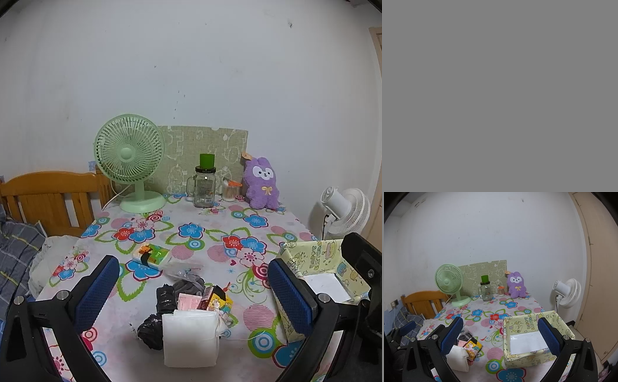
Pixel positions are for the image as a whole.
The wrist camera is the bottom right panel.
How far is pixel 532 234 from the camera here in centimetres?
64.1

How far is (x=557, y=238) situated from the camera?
2.116 ft

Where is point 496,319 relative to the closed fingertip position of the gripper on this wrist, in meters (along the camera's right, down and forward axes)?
(-0.019, 0.105, 0.318)

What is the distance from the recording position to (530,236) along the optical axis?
2.124 ft

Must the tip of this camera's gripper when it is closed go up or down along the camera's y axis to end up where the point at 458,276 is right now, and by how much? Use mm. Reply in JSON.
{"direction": "up", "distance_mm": 140}

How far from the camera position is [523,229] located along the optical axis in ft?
2.048

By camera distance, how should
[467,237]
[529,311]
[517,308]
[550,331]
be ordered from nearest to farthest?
[550,331] < [529,311] < [517,308] < [467,237]

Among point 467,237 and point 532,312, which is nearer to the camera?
point 532,312

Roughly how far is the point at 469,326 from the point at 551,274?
82.8cm

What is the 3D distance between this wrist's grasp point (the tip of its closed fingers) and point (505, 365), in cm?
17.5

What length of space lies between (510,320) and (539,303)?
677mm

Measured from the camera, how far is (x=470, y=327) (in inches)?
15.90

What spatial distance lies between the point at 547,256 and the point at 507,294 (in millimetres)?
528

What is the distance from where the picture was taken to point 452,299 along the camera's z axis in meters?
0.787

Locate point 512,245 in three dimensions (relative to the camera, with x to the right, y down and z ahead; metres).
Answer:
(0.106, -0.393, 0.673)

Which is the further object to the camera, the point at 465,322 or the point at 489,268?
the point at 489,268

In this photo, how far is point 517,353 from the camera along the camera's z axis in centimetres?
24.3

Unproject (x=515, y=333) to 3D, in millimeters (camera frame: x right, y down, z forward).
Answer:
(60, 157, 317)

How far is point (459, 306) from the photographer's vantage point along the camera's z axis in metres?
0.614

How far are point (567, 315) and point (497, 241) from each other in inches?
50.33

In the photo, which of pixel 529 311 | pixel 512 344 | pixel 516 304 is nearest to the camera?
pixel 512 344

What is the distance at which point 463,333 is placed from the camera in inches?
12.11

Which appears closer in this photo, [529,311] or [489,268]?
[529,311]

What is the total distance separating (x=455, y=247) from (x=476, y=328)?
676mm

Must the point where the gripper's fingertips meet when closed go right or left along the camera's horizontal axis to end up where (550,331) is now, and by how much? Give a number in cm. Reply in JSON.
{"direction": "right", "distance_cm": 4.9}

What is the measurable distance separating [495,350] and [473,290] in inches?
23.86

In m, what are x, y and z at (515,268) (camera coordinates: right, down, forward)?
(0.127, -0.201, 0.744)
